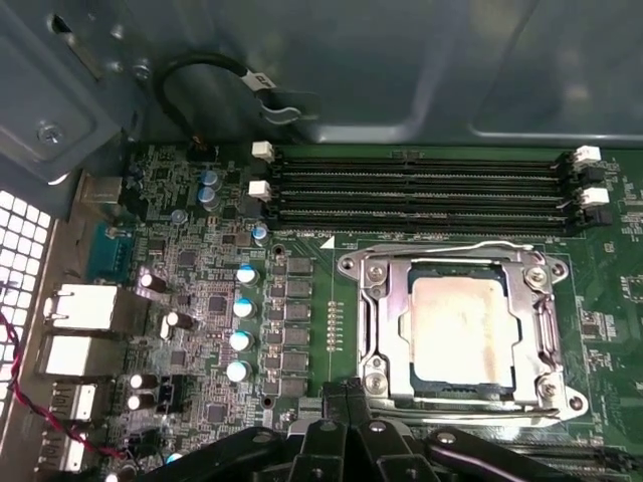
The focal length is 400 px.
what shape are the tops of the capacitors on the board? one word Round
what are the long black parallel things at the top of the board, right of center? Those are RAM slots.
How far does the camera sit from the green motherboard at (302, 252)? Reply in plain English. I'd say 18.5 centimeters.
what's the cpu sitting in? The cpu is in a metal socket frame on the motherboard.
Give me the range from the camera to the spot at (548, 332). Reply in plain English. 16.5 centimeters.
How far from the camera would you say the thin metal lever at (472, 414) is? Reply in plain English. 15.9 centimeters from the camera.
